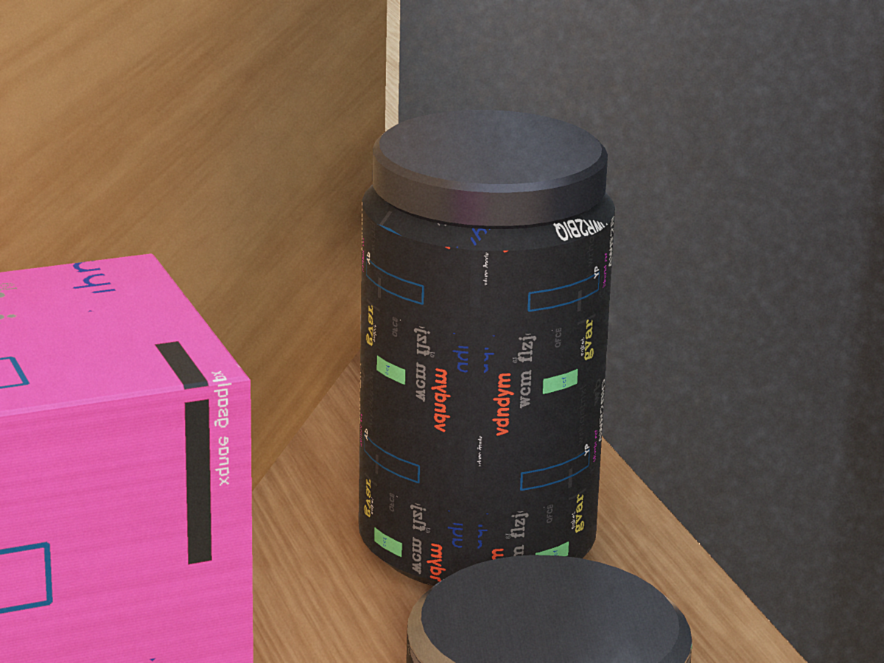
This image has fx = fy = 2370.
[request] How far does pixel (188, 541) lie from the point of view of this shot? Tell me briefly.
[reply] 0.489 m or so.
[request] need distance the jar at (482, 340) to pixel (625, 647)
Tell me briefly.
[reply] That's roughly 0.112 m.
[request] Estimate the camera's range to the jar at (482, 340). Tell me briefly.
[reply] Estimated at 0.745 m.
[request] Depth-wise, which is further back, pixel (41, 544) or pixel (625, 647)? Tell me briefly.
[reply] That's pixel (625, 647).
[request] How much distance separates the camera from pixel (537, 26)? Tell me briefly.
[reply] Around 1.162 m.
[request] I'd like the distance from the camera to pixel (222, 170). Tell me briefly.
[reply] 0.775 m or so.
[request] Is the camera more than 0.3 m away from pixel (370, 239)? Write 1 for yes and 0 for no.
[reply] 1
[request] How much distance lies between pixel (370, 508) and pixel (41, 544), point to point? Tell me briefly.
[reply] Somewhere around 0.324 m.
